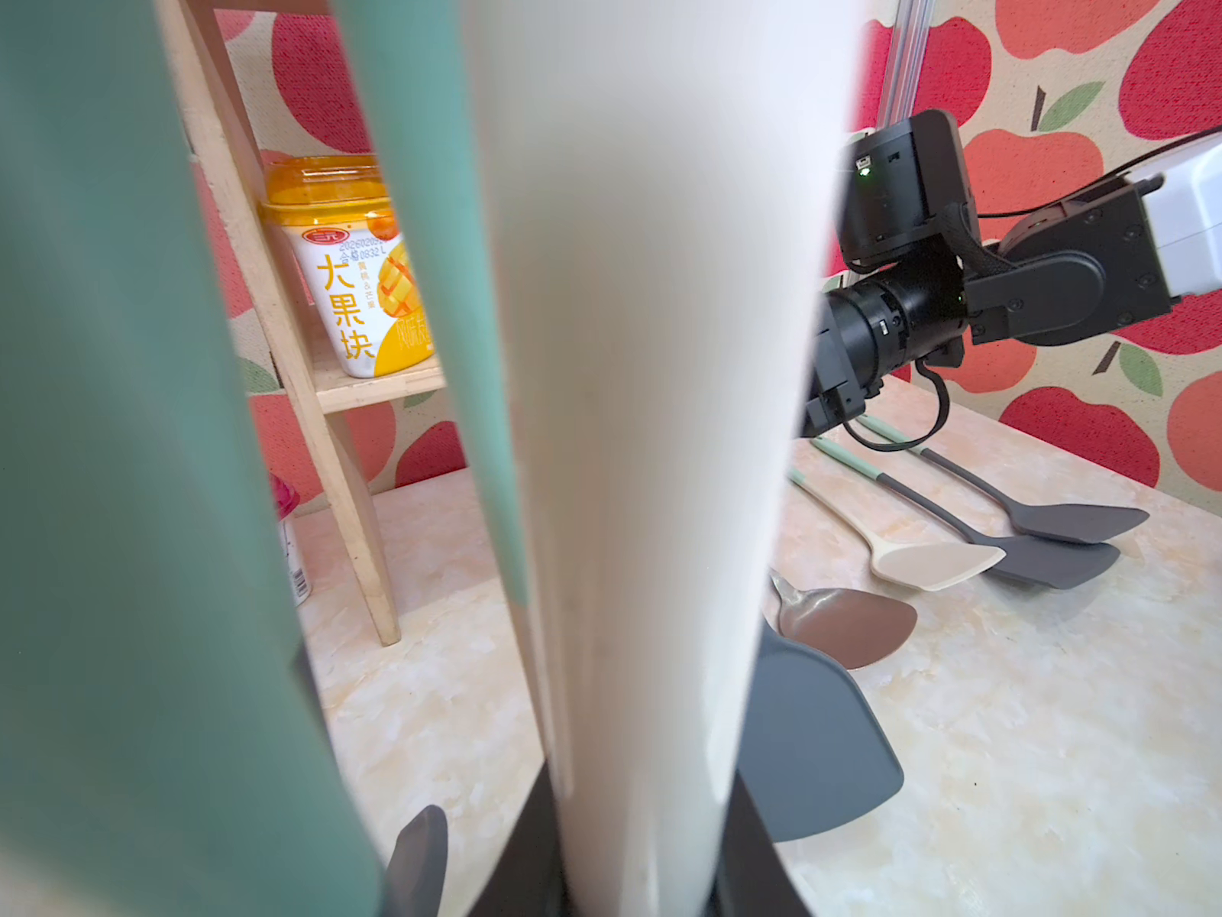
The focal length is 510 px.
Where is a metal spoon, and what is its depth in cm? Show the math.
Location: (854, 625)
Edge pixels: (779, 611), (904, 641)
Size in pixels = sqrt((904 - 779)**2 + (641 - 611)**2) = 129 px
Physical size ~ 9.7 cm
Depth = focal length * physical size / size in pixels = 510 * 9.7 / 129 = 38.3 cm
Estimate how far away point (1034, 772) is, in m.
0.335
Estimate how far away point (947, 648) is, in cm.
41.4
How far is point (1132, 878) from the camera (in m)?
0.289
